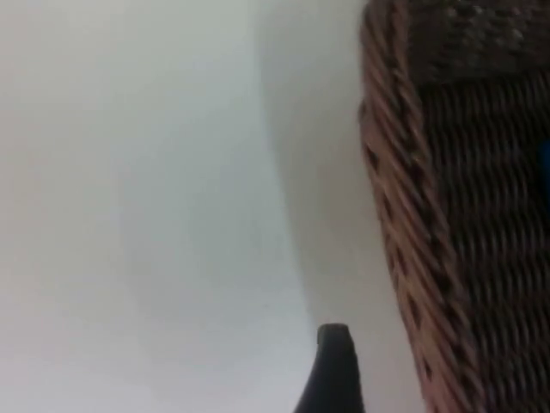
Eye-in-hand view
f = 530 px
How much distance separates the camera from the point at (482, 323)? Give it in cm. Roughly 27 cm.
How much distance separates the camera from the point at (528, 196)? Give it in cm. Roughly 28 cm.
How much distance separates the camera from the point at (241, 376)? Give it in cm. Roughly 24 cm.
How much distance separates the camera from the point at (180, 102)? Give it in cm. Roughly 25 cm.
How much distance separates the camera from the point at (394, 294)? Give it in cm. Roughly 27 cm.
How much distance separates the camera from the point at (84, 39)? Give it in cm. Roughly 25 cm.
